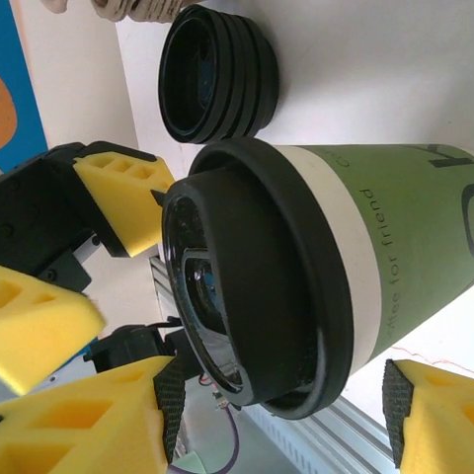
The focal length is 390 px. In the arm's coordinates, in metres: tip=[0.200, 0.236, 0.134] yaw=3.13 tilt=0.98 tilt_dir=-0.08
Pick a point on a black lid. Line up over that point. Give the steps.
Black lid: pixel (257, 274)
Going straight down, the gripper lands at: (307, 364)
Error right in the image ~ -0.007 m
Error up in the image ~ 0.026 m
Image right, in the arm's axes = (cos(yaw), sin(yaw)) = (cos(3.13), sin(3.13)) = (-1.000, 0.012)
Image up, in the arm's axes = (-sin(yaw), cos(yaw)) = (-0.012, -1.000)
Move = error right * image right + error up * image up = -0.007 * (-1.000, 0.012) + 0.026 * (-0.012, -1.000) = (0.007, -0.026) m
Goal = tip + move = (0.200, 0.236) + (0.007, -0.026) = (0.207, 0.210) m
Length of the move = sqrt(0.007**2 + (-0.026)**2) = 0.027 m
Lined up to begin with (within 0.02 m)? 0.027 >= 0.02, so no
